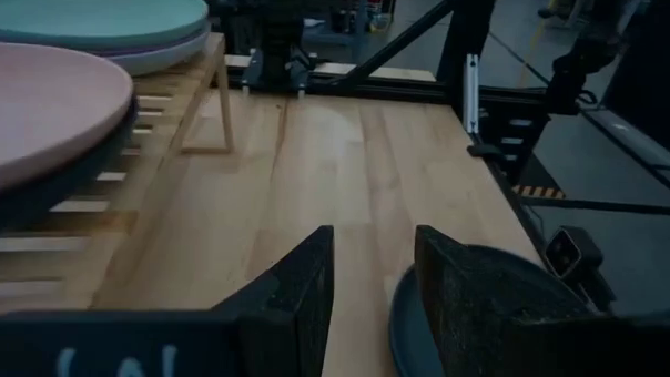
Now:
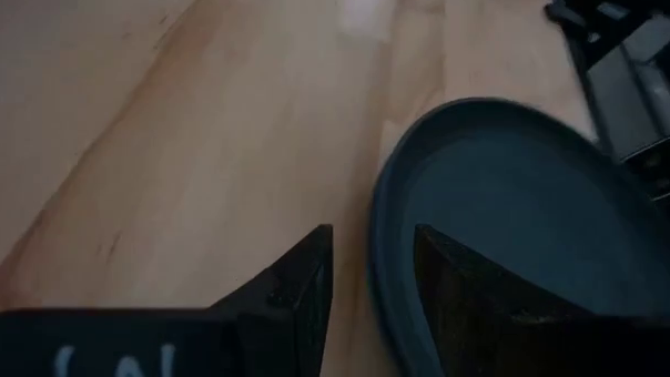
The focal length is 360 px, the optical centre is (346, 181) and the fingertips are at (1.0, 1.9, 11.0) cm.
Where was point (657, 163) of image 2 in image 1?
[560, 248]
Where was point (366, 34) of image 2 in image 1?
[356, 223]
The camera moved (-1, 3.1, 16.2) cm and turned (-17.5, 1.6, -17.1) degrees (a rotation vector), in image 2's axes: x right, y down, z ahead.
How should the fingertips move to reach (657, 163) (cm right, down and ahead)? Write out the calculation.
Same point in image 1: (560, 248)
Lens distortion: small
With the camera's turn undone = (560, 248) rotated by (17.5, -1.6, 17.1) degrees = (528, 194)
Shift in x = 528 - 657 = -129 px
Pixels from centre = 528 - 346 = 182 px
Depth = (focal length * move right - pixels from centre * move ahead) / shift = (360 * (-1) - 182 * 16.2) / (-129) = (-360 - 2948.4) / (-129) = -3308.4 / (-129) = 25.6 cm
Right of the camera ~ 22.4 cm
Down from the camera ~ -1.3 cm
Offset = (right, down, depth) - fingertips = (22.4, -1.3, 25.6) - (1.0, 1.9, 11.0) = (21.4, -3.2, 14.6) cm
Would the fingertips close on that exact spot? no
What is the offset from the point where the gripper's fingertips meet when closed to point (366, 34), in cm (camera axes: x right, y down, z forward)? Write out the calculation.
Same point in image 1: (356, 223)
Lens distortion: small
With the camera's turn undone = (356, 223) rotated by (17.5, -1.6, 17.1) degrees = (350, 113)
Shift in y = 113 - 34 = 79 px
Pixels from centre = 113 - 181 = -68 px
Depth = (focal length * move down - pixels from centre * move ahead) / shift = (360 * 3.1 - (-68) * 16.2) / 79 = (1116 - (-1101.6)) / 79 = 2217.6 / 79 = 28.1 cm
Right of the camera = (x - centre x) * depth / focal length = (366 - 346) * 28.1 / 360 = 1.6 cm
Down from the camera = (y - centre y) * depth / focal length = (34 - 181) * 28.1 / 360 = -11.5 cm
Offset = (right, down, depth) - fingertips = (1.6, -11.5, 28.1) - (1.0, 1.9, 11.0) = (0.6, -13.4, 17.1) cm
Would the fingertips close on that exact spot? no
